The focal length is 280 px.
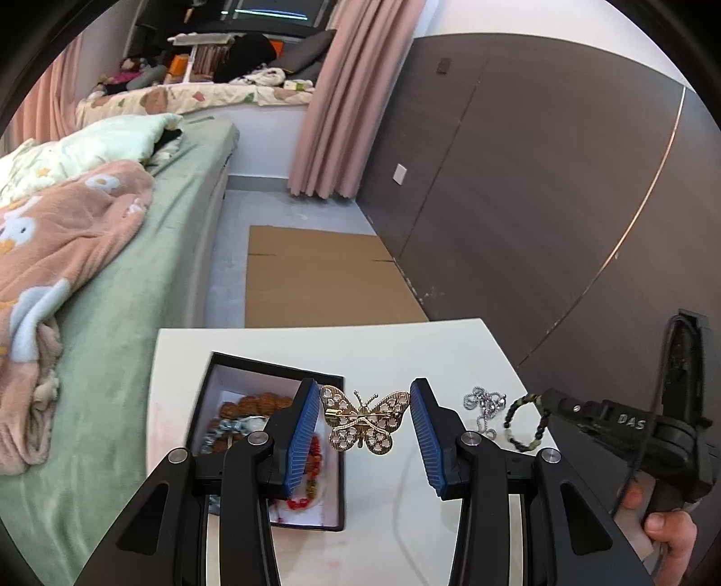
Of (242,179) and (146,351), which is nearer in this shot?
(146,351)

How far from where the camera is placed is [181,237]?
1.246ft

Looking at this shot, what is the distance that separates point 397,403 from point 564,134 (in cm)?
81.7

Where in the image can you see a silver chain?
(485, 405)

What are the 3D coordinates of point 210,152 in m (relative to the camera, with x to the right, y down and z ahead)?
(-0.472, -0.500, 0.660)

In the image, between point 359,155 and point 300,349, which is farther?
point 359,155

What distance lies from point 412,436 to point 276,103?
1591 millimetres

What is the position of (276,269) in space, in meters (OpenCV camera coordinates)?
(-0.335, -0.173, 1.034)

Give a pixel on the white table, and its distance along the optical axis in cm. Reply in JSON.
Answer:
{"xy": [383, 352], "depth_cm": 31.3}

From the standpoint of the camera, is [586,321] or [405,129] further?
[405,129]

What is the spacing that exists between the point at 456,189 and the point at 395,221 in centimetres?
42.6

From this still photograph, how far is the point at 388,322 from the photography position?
3.300ft

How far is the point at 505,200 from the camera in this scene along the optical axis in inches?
27.94

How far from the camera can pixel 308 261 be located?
1.13 m

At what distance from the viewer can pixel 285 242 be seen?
3.860 feet

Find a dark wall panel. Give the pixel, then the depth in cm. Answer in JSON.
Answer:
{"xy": [540, 203], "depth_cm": 59.7}

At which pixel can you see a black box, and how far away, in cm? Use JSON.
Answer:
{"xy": [270, 374], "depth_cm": 20.0}

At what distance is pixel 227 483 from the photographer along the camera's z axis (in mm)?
57

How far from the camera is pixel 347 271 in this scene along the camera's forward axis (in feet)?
3.77

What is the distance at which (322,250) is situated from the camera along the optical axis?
1.21 metres

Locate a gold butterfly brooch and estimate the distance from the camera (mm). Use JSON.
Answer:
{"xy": [362, 420], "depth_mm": 120}

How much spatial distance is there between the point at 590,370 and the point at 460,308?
1.658 ft
